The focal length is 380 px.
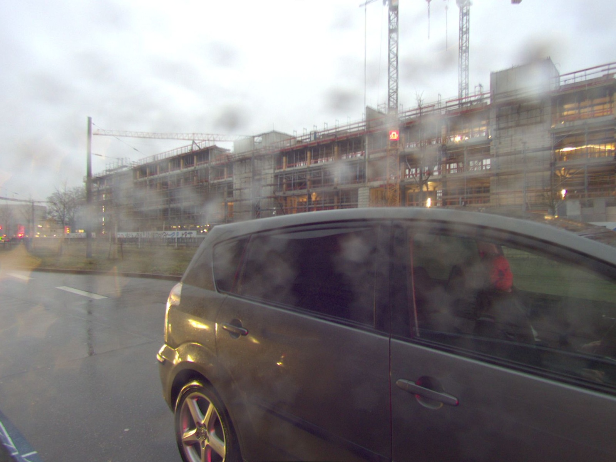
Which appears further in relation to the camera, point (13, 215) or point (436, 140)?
point (13, 215)

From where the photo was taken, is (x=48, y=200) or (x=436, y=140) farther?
(x=48, y=200)

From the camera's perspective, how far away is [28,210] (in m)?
36.7

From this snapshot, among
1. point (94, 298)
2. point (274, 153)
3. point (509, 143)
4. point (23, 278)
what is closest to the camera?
point (94, 298)

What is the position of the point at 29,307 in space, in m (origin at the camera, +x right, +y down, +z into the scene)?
(-5.75, 1.54, 7.86)

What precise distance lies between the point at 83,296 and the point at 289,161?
200ft

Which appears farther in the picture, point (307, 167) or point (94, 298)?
point (307, 167)

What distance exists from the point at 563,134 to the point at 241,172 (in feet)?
165

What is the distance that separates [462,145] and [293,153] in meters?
27.2

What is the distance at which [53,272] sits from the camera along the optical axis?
14833mm

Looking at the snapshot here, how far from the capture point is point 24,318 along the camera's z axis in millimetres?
6885

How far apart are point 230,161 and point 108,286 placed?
65140mm

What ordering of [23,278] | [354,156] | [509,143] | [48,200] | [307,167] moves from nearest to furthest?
[23,278] < [48,200] < [509,143] < [354,156] < [307,167]

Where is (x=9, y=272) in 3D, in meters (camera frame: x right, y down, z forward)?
(-12.30, 1.65, 15.65)

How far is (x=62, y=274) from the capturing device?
14.4 m

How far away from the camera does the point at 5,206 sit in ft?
142

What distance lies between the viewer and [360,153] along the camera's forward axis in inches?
2583

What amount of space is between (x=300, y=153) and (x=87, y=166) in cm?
4062

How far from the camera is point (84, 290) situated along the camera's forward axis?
1029 cm

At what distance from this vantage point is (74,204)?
30.8 meters

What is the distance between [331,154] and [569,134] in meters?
34.5

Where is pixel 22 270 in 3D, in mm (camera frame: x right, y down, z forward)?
(-11956, 1607, 15929)

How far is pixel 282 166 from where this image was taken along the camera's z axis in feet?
221
